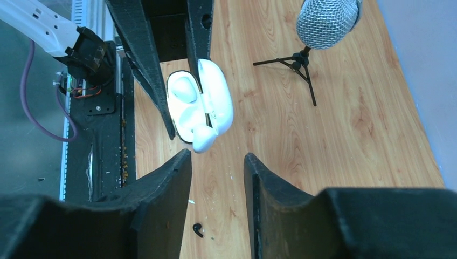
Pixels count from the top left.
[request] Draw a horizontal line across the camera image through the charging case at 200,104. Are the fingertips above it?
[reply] No.
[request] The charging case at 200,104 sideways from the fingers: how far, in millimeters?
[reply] For the charging case at 200,104: 11mm to the left.
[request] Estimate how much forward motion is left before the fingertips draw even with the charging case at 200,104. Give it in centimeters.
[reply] Approx. 3.0cm.
